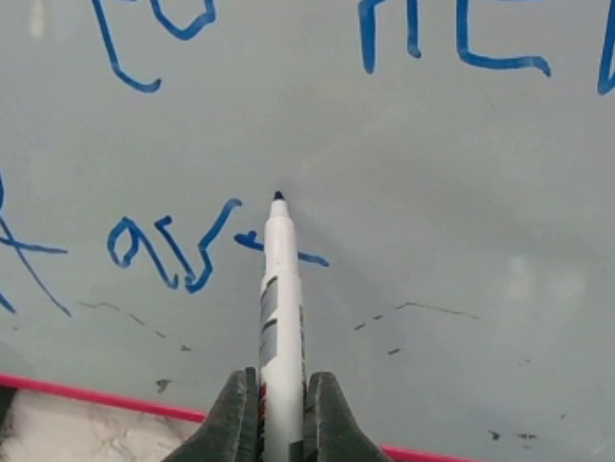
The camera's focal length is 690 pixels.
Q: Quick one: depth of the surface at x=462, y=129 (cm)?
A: 16.4 cm
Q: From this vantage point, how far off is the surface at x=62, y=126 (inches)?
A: 7.8 in
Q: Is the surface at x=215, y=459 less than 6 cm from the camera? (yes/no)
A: no
